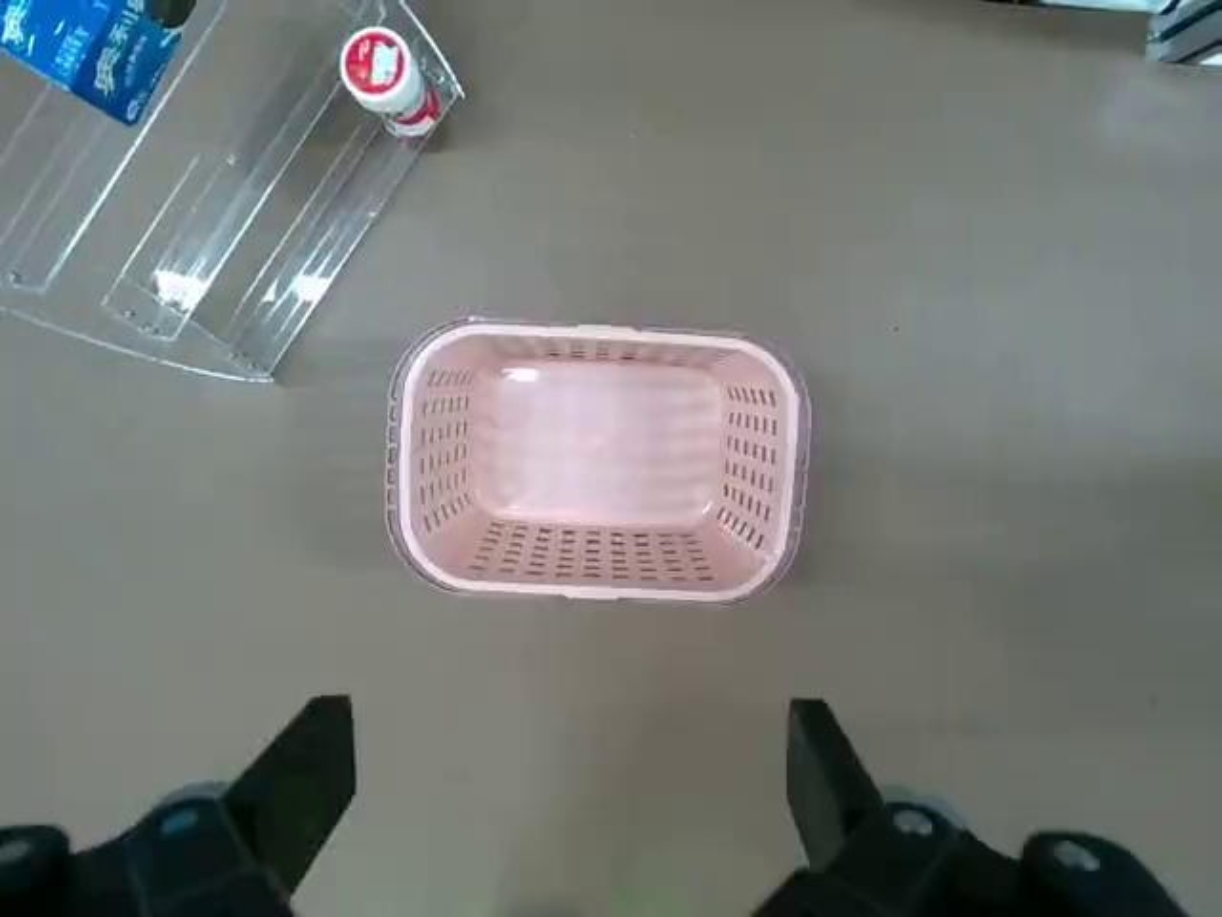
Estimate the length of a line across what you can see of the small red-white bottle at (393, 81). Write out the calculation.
Physical size ≈ 5.0 cm
Edge pixels: (360, 103), (417, 67)
Apparent size = √((417 - 360)² + (103 - 67)²) = 67 px
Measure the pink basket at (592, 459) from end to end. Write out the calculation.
Physical size ≈ 29.6 cm
Edge pixels: (390, 456), (805, 469)
Apparent size = √((805 - 390)² + (469 - 456)²) = 415 px
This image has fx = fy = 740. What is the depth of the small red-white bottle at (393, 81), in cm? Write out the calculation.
Depth = focal length · physical size / apparent size = 740 · 5.0 / 67 = 55.2 cm
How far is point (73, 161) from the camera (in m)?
0.506
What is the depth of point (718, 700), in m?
0.739
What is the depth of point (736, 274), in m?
0.688
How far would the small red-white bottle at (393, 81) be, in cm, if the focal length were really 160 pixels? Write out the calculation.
Depth = focal length · physical size / apparent size = 160 · 5.0 / 67 = 11.9 cm
